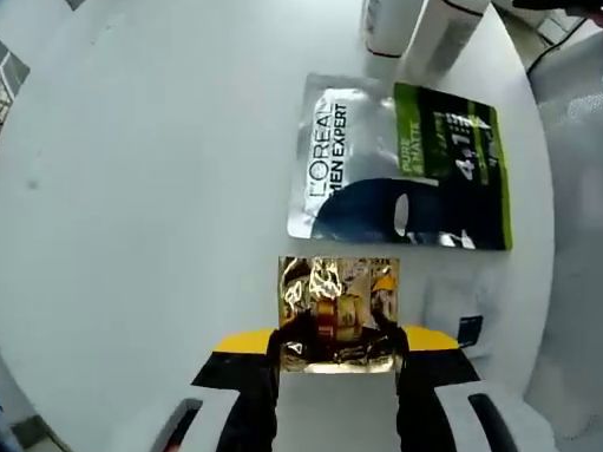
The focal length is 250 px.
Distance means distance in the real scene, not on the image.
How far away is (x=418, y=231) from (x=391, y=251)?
0.021 meters

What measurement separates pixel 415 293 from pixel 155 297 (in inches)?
6.79

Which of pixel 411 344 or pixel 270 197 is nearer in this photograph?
pixel 411 344

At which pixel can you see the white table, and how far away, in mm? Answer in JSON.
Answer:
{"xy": [151, 146], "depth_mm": 164}

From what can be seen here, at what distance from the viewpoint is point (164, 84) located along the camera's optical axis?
0.570 feet

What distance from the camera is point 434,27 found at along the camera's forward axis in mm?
96

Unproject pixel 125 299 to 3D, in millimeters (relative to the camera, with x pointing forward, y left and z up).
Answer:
(150, 135, -56)

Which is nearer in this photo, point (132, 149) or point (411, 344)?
point (411, 344)

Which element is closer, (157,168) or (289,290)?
(289,290)

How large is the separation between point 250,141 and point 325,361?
0.140 m

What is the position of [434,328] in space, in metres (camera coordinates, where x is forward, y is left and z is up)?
(0.132, -0.083, -0.066)

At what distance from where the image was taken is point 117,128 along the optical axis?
172mm

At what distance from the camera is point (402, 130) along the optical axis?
14.6 centimetres

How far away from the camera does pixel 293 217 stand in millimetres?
145

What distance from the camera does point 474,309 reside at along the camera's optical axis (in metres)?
0.131

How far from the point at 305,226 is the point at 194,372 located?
12.7 centimetres

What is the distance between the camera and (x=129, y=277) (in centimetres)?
15.2

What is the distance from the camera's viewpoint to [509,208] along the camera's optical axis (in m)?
0.137

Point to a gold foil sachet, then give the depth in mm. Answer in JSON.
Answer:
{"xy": [338, 303], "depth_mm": 115}
